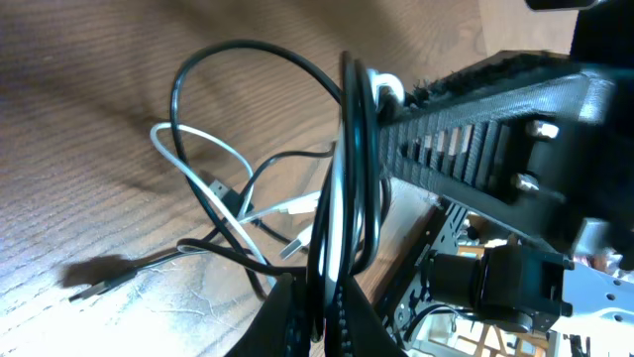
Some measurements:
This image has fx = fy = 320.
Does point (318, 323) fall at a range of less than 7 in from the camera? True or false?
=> True.
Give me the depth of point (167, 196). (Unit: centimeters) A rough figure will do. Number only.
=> 21
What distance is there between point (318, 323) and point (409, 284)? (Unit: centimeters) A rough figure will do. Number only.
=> 35
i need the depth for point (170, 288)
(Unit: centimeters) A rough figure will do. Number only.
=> 21
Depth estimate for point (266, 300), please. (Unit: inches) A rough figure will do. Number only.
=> 3
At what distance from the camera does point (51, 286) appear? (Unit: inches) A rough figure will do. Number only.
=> 6
